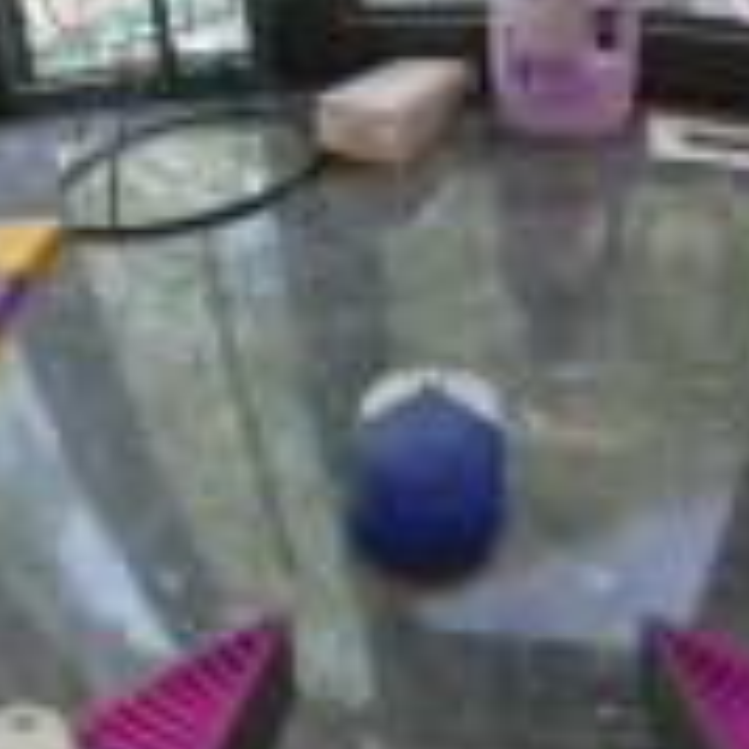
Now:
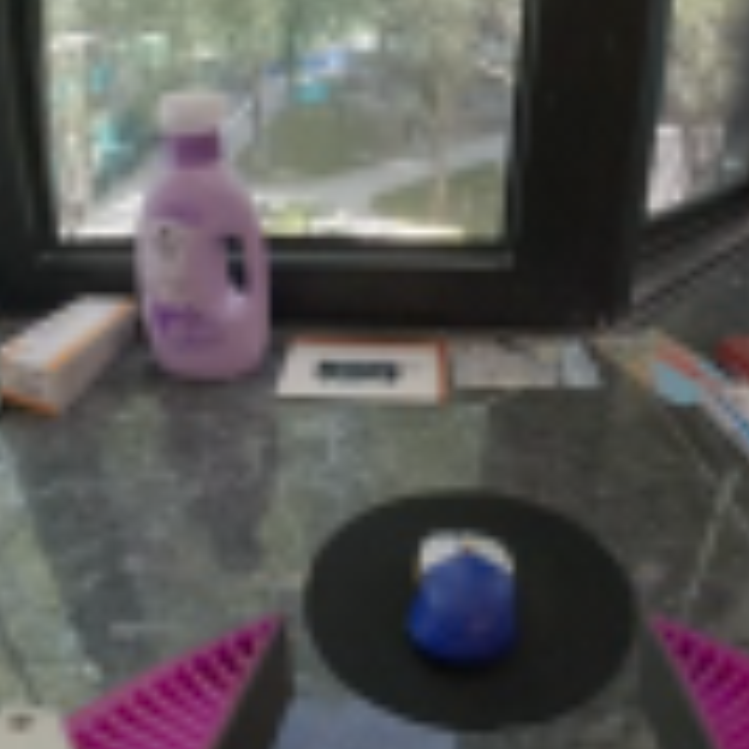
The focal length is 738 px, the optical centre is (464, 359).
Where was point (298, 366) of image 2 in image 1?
[662, 135]
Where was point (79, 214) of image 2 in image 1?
out of view
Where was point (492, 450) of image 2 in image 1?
out of view
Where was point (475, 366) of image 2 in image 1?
out of view
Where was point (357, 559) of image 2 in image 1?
out of view
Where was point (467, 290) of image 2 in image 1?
out of view
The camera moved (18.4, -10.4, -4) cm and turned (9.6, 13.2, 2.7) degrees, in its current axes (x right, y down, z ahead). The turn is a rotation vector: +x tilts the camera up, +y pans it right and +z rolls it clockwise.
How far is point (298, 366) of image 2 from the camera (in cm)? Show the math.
In image 1: (662, 135)
Lens distortion: too large to triangulate
Depth by eye ≈ 72.0 cm
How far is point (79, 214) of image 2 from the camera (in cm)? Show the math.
In image 1: out of view, so can't triangulate
Depth by eye ≈ 76.8 cm
